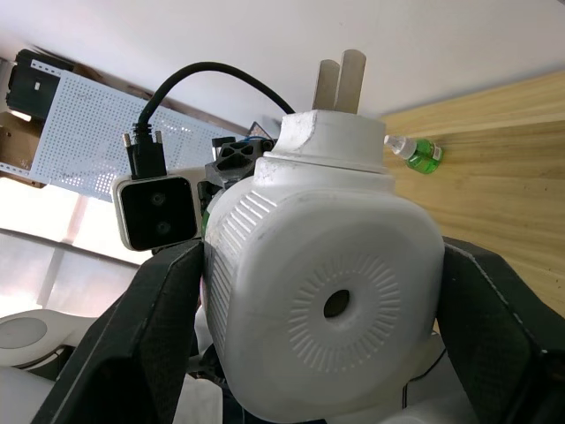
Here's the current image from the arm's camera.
How far are the spot at <312, 157> and the spot at <385, 358> from each other? Use inches.
2.2 in
How far into the scene is the spot at <246, 34>, counting from the camera? Use inches.
21.8 in
Along the viewing direction, how far away is the spot at <560, 121>? Use inches.
12.4 in
quick check: the spot at <452, 120> or the spot at <385, 358> closer to cam?
the spot at <385, 358>
depth from camera for the spot at <174, 377>
Use inches.
3.0 in
